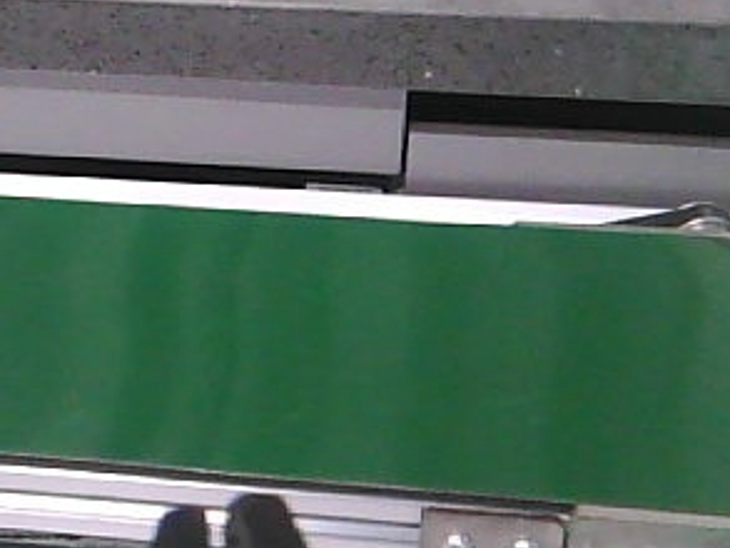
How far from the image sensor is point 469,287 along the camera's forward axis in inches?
15.20

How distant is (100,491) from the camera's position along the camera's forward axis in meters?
0.30

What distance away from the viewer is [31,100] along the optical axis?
60.6 cm

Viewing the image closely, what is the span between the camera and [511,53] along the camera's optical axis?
57.7 cm

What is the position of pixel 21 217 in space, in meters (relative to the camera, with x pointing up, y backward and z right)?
(0.019, -0.412, -0.119)

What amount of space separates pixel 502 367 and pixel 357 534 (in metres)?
0.07

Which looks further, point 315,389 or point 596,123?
point 596,123

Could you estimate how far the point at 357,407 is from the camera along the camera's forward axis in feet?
1.07

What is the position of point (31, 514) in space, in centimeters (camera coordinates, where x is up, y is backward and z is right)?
(-6.1, -30.3, -8.5)

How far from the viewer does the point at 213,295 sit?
0.37m

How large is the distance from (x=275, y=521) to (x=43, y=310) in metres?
0.27

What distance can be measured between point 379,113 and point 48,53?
0.544 ft

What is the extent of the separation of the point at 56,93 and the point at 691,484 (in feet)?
1.33

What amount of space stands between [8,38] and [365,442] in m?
0.36

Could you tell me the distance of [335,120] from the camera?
0.61 metres

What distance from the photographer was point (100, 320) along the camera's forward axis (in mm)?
358

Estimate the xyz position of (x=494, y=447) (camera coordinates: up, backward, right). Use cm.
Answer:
(-4.3, -31.3, 3.2)

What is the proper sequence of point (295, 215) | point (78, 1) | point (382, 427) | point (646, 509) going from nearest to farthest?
point (646, 509), point (382, 427), point (295, 215), point (78, 1)

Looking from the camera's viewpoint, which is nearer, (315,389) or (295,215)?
(315,389)

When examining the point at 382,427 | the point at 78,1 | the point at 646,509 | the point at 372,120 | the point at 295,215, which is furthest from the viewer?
the point at 372,120

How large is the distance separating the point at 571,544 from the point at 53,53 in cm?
39.1

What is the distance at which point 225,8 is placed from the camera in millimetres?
571
